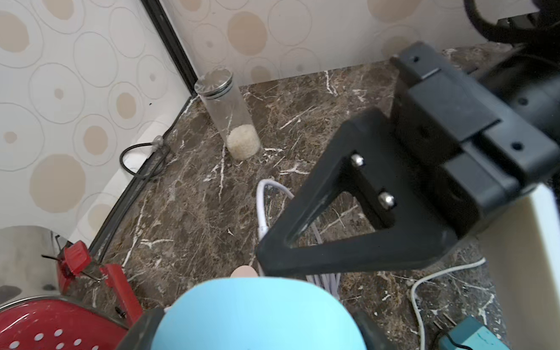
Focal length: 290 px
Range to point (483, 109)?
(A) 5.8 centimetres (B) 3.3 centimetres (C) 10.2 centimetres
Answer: C
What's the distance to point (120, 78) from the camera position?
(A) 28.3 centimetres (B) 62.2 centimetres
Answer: B
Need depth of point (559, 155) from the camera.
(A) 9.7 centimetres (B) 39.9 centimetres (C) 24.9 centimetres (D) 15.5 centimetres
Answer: A
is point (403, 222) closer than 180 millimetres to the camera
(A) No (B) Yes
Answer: B
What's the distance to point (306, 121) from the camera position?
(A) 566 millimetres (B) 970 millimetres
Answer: A
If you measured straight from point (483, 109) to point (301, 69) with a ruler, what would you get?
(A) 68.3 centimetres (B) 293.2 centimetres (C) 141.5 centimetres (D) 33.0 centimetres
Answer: A
